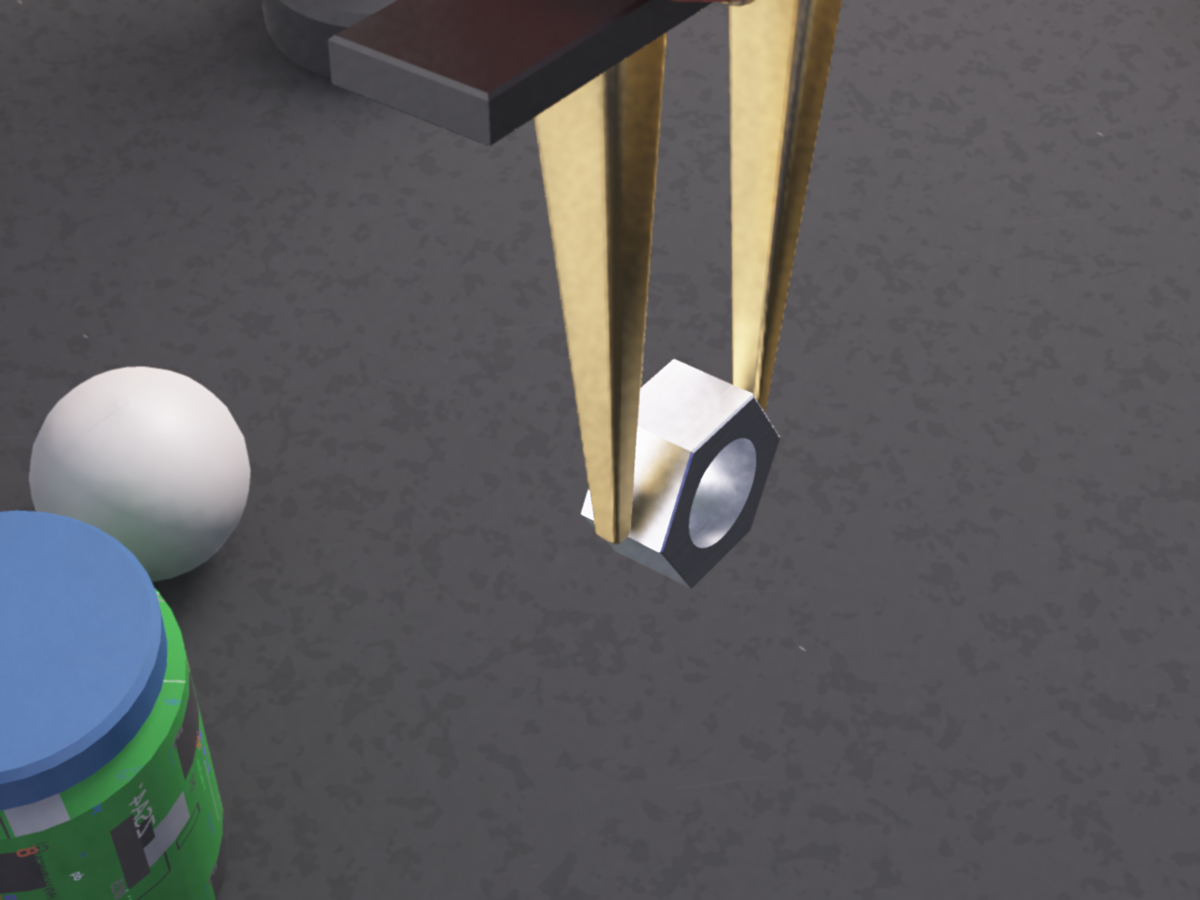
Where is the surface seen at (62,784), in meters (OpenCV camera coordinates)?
(-0.127, 0.079, 0.497)

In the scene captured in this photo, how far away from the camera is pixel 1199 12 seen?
2.827ft

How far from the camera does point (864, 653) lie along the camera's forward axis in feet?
2.14

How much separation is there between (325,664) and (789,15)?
417mm

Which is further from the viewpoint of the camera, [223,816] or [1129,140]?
[1129,140]

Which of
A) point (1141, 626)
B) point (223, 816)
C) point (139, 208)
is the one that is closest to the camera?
point (223, 816)

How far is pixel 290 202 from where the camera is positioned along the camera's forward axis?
2.562 ft

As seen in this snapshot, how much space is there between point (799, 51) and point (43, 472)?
1.361 feet

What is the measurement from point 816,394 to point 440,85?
52.2 centimetres

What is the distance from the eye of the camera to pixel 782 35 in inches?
10.43

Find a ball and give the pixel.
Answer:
[144,466]

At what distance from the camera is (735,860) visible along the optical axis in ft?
1.99

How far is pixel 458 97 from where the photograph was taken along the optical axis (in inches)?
8.18

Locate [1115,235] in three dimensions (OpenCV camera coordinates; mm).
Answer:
(190, -79, 776)

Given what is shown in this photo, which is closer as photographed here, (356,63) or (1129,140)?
(356,63)

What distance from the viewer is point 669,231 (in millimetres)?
774

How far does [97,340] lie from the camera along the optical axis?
0.73 m

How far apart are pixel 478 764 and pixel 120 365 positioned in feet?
0.67
